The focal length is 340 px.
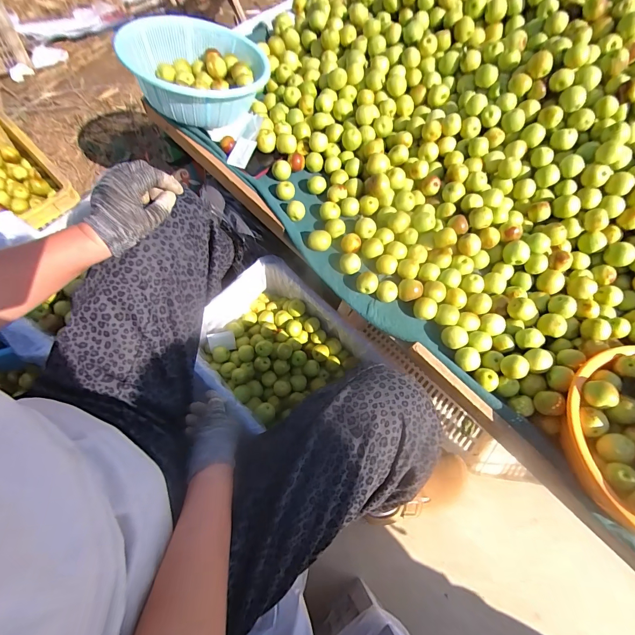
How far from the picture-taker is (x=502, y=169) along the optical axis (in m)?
0.622

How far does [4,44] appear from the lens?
1.155 meters

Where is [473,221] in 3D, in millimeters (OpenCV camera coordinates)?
(273, -168, 602)

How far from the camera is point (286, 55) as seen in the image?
28.95 inches

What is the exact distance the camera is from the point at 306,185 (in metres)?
0.674

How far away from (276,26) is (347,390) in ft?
2.655

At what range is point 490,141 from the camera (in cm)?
64.7

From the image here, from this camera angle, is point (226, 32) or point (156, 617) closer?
point (156, 617)

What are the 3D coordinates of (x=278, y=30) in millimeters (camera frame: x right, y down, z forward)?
(-88, -637, 760)

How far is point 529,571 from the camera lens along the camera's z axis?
803 mm

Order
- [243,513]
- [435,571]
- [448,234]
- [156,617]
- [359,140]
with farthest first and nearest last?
[435,571] → [359,140] → [448,234] → [243,513] → [156,617]

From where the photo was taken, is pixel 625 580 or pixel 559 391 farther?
pixel 625 580

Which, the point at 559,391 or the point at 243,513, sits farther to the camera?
the point at 559,391

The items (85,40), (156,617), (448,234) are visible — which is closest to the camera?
(156,617)

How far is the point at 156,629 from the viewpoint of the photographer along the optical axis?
296mm

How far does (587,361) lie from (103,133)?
1.409m

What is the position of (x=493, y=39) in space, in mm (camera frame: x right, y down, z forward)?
(348, -552, 684)

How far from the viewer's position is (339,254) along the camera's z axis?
24.29 inches

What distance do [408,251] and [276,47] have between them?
0.574 metres

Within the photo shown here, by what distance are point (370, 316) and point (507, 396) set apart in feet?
0.794

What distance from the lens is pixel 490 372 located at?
1.712 feet

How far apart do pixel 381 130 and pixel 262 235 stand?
32.2 cm

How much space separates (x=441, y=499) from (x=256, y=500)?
1.685 ft
